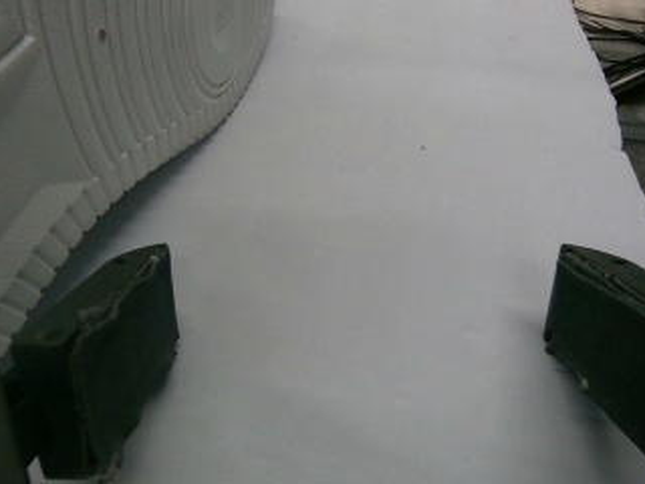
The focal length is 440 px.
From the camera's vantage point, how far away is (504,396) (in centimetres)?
9.4

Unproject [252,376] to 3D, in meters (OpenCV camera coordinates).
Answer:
(-0.015, 0.030, 0.097)

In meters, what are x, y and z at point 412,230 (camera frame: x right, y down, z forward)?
(0.025, -0.003, 0.123)

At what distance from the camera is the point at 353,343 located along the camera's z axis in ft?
0.335

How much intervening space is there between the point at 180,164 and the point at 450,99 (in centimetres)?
10.0

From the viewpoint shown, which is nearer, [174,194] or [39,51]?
[39,51]

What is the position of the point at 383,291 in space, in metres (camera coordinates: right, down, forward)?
(0.016, 0.012, 0.111)

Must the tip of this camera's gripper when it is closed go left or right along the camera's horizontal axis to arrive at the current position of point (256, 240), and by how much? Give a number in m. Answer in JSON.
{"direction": "left", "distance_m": 0.027}

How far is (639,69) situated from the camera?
1244 mm

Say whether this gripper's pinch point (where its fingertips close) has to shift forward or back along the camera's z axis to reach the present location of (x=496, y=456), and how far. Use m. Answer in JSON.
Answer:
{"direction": "back", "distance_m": 0.026}

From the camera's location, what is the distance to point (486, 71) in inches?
6.90

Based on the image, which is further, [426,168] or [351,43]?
[351,43]

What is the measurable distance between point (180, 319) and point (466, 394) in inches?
2.68

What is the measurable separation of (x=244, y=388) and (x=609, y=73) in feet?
5.237

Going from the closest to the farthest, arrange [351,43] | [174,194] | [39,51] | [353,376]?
[39,51]
[353,376]
[174,194]
[351,43]

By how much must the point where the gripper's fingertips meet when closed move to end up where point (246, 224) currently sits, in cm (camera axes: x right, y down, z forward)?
(-3.0, -1.1, 1.3)

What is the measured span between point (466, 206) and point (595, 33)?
1.681 m

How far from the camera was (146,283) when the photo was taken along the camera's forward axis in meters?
0.075

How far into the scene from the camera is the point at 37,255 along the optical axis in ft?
0.286

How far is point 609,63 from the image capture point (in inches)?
52.75

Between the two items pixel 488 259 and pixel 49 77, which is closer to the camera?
pixel 49 77

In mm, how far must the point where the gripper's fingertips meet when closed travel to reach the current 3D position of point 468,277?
29

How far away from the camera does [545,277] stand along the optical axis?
0.113 metres

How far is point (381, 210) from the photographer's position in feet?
0.420

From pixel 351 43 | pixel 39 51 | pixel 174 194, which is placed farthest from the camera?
pixel 351 43

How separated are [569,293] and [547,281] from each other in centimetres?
3.4
